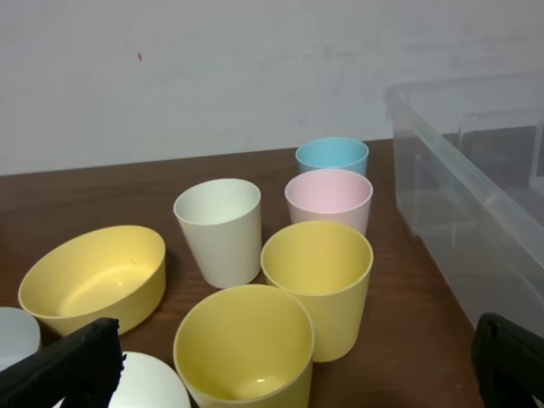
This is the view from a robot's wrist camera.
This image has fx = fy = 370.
point (176, 236) range from camera (centimeters) = 43.5
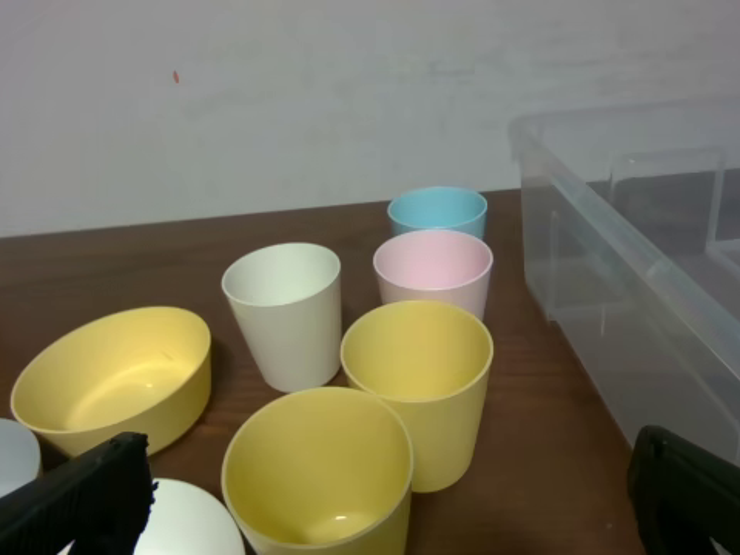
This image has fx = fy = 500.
point (79, 252) range from camera (centimeters) = 58.2
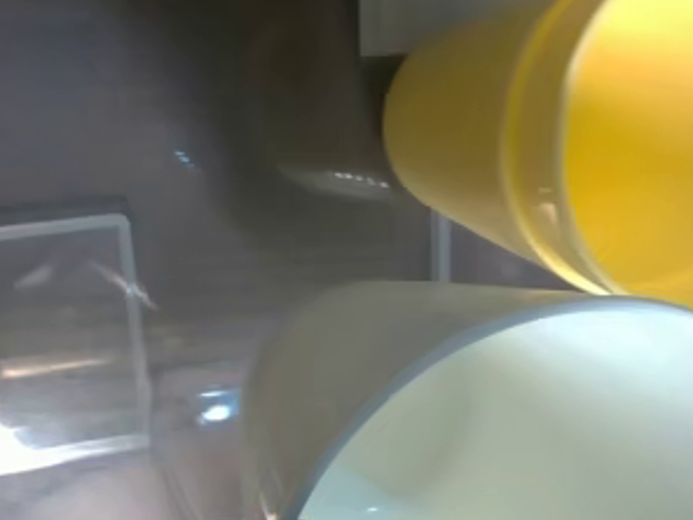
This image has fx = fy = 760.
point (495, 237) range from camera (centimeters) = 19.0
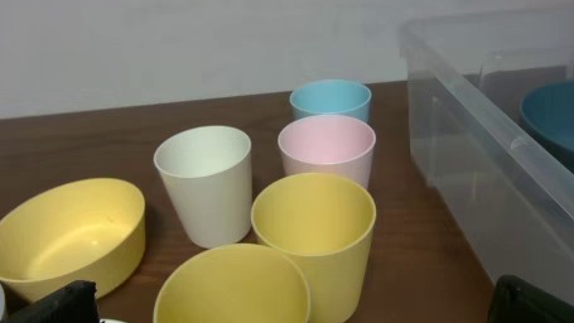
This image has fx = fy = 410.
point (303, 250) range from camera (centimeters) = 30.8
